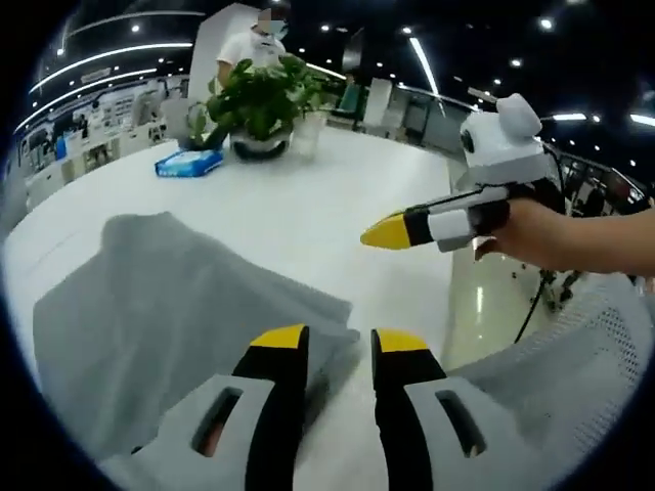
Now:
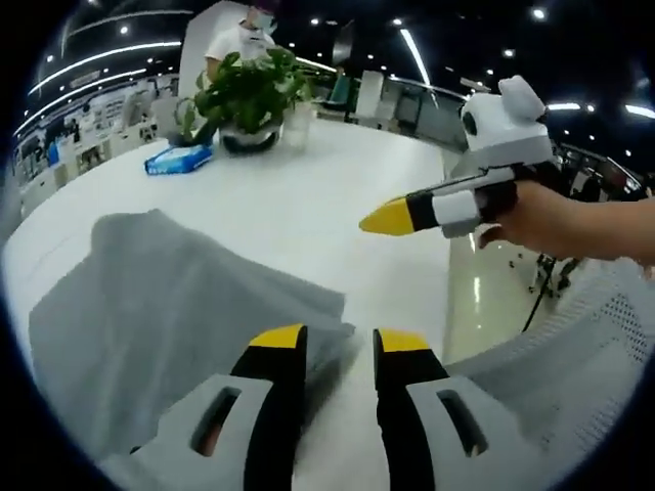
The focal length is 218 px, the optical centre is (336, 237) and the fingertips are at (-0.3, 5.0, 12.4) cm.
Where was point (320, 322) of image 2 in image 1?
[326, 328]
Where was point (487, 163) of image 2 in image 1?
[485, 179]
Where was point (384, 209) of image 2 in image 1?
[383, 224]
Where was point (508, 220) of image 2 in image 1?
[502, 233]
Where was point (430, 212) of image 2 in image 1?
[425, 228]
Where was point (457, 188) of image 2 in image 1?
[453, 206]
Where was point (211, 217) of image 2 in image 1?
[221, 222]
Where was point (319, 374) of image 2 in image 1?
[324, 378]
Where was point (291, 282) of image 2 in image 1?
[298, 289]
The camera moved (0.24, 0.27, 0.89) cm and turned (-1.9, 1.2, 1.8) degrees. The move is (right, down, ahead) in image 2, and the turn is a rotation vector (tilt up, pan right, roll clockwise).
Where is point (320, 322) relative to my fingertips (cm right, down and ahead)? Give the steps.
Match in image 1: (326, 328)
Lens distortion: small
With the camera's turn undone = (326, 328) rotated by (1.9, -1.2, -1.8) degrees = (324, 320)
Shift in x = 324 - 320 = 4 px, too small to triangulate
Estimated depth: about 16.6 cm
Right of the camera: about -1.3 cm
Down from the camera: about 6.9 cm
From the fingertips = (right, down, depth) - fingertips = (-1.3, 6.9, 16.6) - (-0.3, 5.0, 12.4) = (-1.0, 1.9, 4.2) cm
If I closed now, would that point be between the fingertips? no
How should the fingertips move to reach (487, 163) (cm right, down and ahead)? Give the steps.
Match in image 1: (485, 179)
Lens distortion: too large to triangulate
Estimated depth: about 13.7 cm
Right of the camera: about 12.3 cm
Down from the camera: about -6.0 cm
From the fingertips = (right, down, depth) - fingertips = (12.3, -6.0, 13.7) - (-0.3, 5.0, 12.4) = (12.6, -11.0, 1.3) cm
If I closed now, would that point be between the fingertips? no
